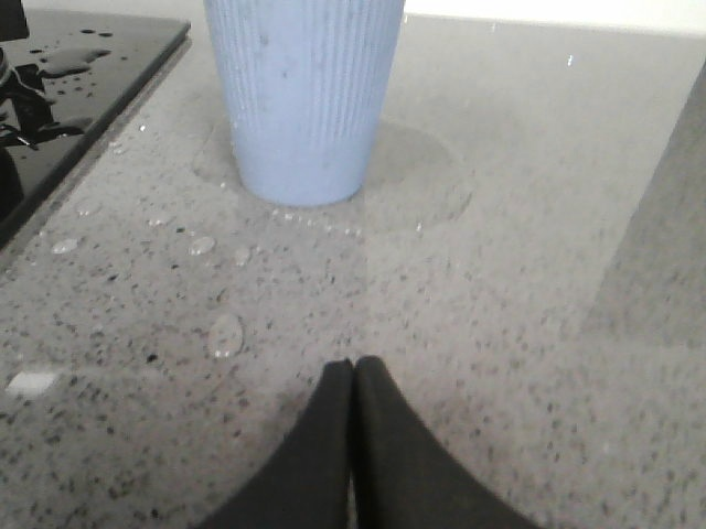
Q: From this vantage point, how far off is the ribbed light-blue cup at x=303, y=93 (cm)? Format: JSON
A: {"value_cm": 18.8}
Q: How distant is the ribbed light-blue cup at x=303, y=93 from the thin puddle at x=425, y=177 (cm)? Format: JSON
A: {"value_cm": 9.0}
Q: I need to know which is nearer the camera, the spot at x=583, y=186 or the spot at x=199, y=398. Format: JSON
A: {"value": "spot at x=199, y=398"}
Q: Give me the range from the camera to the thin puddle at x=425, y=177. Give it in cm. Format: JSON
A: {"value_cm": 26.0}
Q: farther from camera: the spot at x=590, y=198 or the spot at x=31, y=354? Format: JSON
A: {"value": "spot at x=590, y=198"}
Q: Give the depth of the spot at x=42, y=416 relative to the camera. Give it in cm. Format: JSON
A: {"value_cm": 13.8}
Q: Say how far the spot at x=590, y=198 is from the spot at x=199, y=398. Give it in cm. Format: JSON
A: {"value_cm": 19.9}
